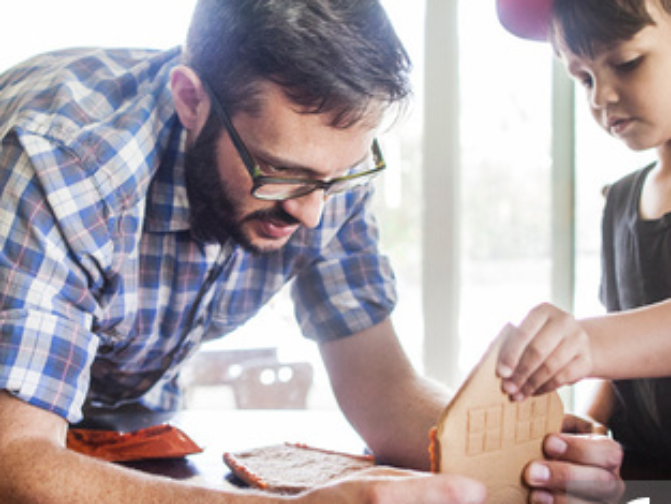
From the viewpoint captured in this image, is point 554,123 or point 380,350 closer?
point 380,350

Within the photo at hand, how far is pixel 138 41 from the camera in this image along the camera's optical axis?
2556 millimetres

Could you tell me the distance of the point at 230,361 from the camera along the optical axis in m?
2.67

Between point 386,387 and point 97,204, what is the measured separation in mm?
582

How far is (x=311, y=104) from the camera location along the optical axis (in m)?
1.16

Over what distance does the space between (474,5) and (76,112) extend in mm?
1574

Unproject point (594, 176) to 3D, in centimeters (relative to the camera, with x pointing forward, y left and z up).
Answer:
(248, -69, 21)

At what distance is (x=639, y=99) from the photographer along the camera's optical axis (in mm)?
1155

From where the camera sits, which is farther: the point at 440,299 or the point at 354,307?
the point at 440,299

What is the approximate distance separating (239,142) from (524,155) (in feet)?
4.91

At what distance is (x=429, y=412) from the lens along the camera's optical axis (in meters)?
1.36

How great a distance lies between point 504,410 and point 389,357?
0.59 metres

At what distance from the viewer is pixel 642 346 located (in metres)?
1.02

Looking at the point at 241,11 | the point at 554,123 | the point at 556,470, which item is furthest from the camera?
the point at 554,123

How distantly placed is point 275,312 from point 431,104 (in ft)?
2.52

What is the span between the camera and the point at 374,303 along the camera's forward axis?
1.54 metres

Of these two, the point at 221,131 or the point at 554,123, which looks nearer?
the point at 221,131

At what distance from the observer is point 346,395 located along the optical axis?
1.49m

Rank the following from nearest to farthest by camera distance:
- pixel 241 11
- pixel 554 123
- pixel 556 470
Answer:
1. pixel 556 470
2. pixel 241 11
3. pixel 554 123

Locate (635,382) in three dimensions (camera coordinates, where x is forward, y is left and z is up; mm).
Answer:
(1276, -409, -179)

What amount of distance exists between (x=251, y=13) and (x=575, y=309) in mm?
1654

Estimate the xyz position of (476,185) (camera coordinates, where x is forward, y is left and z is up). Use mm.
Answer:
(2563, -396, 192)

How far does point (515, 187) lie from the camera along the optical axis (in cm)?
255
